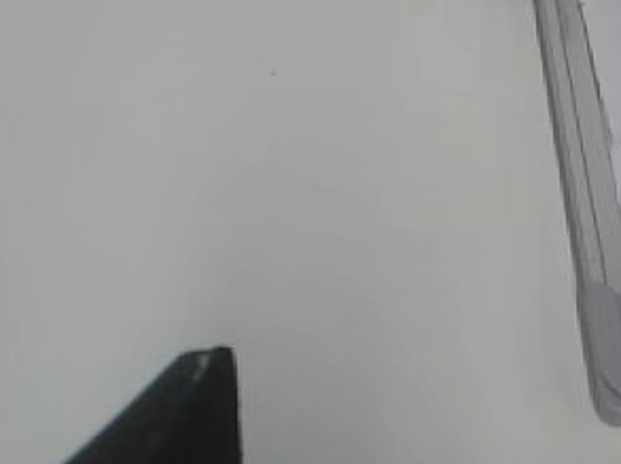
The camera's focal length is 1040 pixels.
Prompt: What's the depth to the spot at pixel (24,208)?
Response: Looking through the camera, the spot at pixel (24,208) is about 17.5 in away.

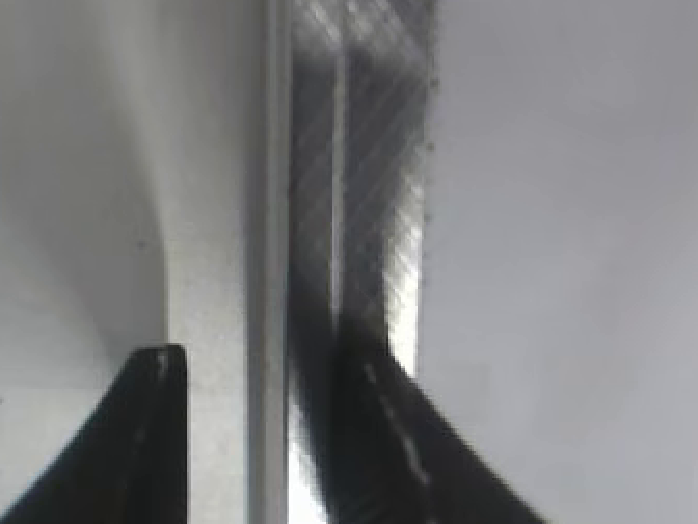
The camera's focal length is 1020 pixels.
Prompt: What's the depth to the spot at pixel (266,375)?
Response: Looking through the camera, the spot at pixel (266,375) is about 4.8 in away.

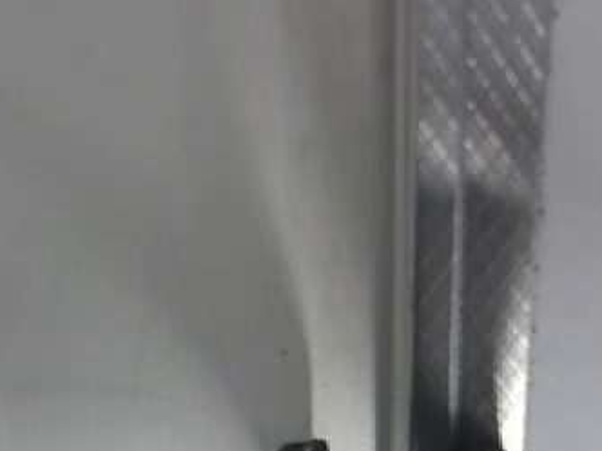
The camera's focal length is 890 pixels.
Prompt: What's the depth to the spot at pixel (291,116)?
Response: Looking through the camera, the spot at pixel (291,116) is about 4.2 in away.

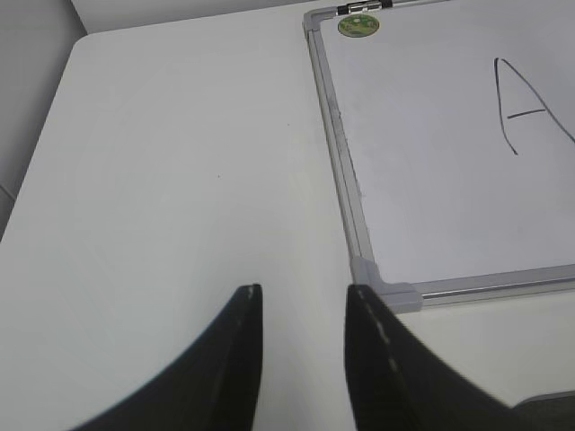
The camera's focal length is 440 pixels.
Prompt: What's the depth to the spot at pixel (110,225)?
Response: Looking through the camera, the spot at pixel (110,225) is about 17.4 in away.

